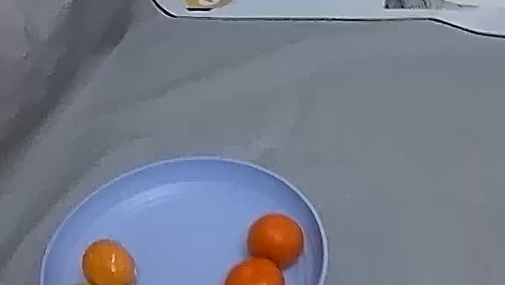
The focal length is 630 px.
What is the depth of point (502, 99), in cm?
51.5
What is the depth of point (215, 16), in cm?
68.0
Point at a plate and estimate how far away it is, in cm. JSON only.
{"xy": [174, 199], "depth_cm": 47.5}
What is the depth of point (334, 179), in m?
0.48
